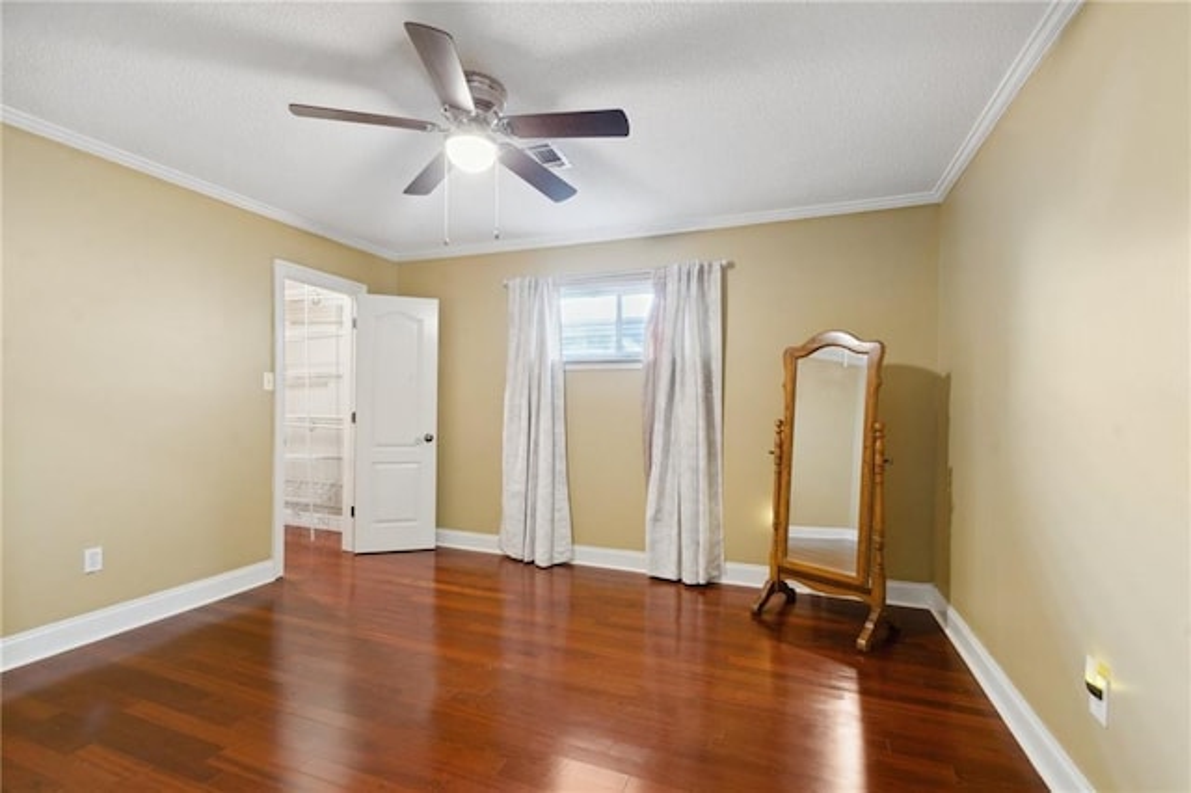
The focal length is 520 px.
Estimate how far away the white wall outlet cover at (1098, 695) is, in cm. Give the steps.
Edges: (1098, 659), (1098, 722)
Real size ≈ 18.2 cm
Size in pixels = 722 - 659 = 63 px
Depth = focal length × real size / size in pixels = 520 × 18.2 / 63 = 150.2 cm
